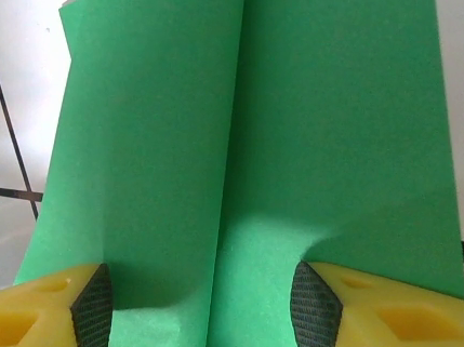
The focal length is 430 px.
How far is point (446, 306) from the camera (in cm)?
6.8
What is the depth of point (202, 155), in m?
0.089
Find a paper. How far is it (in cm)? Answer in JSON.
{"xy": [336, 78], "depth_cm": 7.6}
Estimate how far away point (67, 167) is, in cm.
9.3
